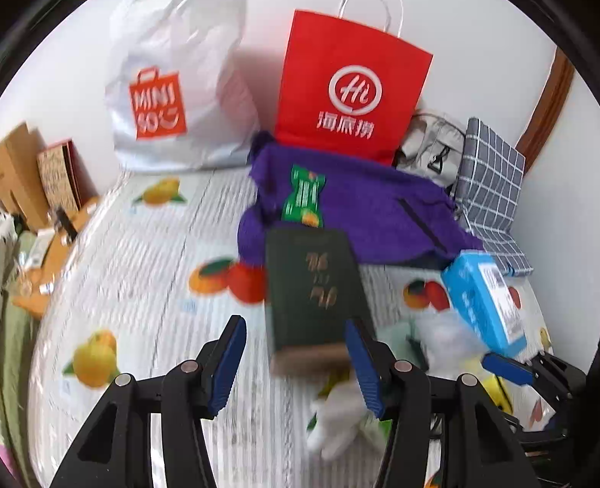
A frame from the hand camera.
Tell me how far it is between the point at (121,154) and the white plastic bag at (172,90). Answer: Roughly 17.6 centimetres
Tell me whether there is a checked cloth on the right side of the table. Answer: Yes, there is a checked cloth on the right side.
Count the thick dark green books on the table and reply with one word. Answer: One
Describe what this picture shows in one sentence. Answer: Black gripper jaws with blue tips reach towards a cluttered table with a fruit-print cover, holding shopping bags, purple fabric and assorted small items.
